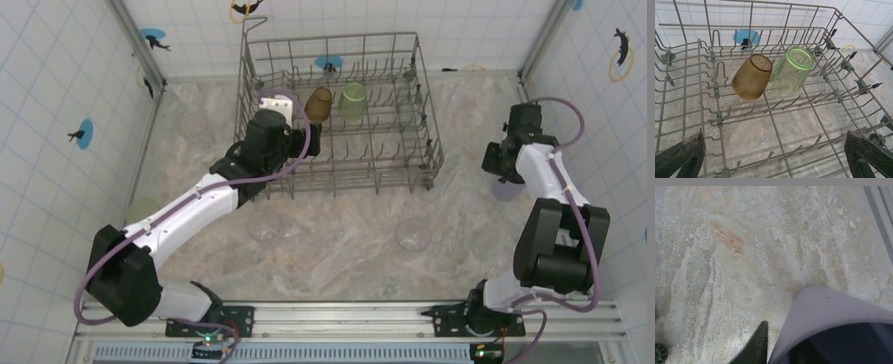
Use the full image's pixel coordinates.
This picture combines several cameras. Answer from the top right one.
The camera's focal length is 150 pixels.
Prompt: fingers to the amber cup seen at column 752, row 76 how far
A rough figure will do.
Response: 8 in

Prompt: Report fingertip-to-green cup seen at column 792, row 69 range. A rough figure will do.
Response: 9 in

